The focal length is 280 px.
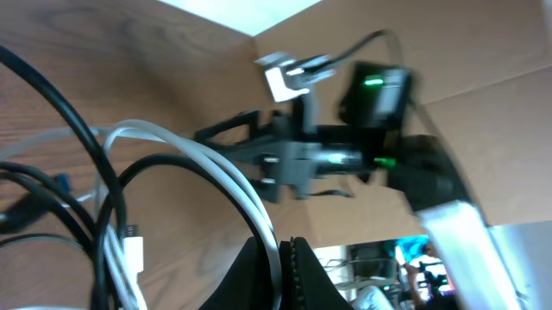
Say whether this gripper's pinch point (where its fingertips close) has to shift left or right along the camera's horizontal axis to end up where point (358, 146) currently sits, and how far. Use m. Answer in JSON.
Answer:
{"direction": "right", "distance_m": 0.089}

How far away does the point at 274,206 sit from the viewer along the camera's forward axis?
844 millimetres

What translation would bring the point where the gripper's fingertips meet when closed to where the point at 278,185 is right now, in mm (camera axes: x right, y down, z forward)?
(1, -6, 162)

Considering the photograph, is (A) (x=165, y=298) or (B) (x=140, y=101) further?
(B) (x=140, y=101)

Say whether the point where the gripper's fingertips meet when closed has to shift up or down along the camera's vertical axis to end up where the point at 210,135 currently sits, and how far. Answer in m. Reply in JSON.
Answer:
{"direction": "up", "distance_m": 0.055}

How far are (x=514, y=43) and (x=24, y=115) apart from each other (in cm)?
102.8

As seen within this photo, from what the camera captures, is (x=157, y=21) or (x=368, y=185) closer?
(x=157, y=21)

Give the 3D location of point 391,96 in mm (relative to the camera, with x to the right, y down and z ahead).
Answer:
(114, -59, 282)

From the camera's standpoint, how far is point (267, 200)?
263 mm

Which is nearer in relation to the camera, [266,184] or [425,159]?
[266,184]

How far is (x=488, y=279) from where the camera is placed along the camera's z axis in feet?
1.016

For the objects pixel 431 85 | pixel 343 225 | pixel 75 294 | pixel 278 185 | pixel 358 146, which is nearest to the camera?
pixel 278 185

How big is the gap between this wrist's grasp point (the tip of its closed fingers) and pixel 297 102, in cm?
19.7

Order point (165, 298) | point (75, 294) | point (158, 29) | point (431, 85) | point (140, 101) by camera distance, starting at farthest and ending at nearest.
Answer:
point (431, 85) > point (158, 29) > point (140, 101) > point (165, 298) > point (75, 294)

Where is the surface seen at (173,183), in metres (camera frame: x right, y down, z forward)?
(-0.197, 0.054, 0.527)

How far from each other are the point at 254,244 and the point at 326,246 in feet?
3.394

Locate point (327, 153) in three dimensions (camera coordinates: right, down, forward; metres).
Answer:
(0.052, -0.002, 0.296)

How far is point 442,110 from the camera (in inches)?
31.93

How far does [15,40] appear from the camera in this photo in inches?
14.06

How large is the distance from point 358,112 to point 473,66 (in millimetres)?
680

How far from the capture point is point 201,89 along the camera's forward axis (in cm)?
67.2

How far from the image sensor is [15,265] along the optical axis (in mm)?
305

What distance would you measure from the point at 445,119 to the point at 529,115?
0.192 metres

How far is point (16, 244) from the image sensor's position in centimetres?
30.9

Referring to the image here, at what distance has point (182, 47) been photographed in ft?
2.120

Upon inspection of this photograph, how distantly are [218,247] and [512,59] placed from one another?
87.3 cm

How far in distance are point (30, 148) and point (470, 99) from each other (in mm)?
962
